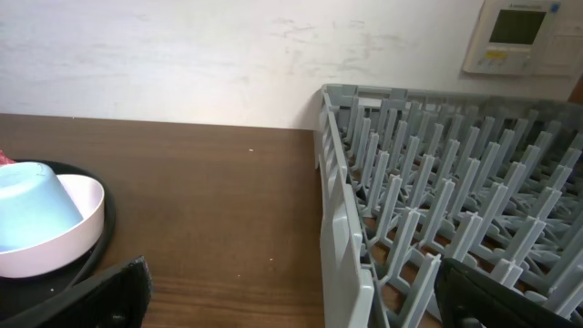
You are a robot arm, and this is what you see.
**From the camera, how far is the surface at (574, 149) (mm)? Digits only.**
385

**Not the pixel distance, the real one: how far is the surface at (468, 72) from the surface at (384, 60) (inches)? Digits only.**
6.4

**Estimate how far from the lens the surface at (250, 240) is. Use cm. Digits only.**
34.0

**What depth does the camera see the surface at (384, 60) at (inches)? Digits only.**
21.7

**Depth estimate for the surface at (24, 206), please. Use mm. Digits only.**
255

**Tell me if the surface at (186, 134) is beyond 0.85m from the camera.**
No.

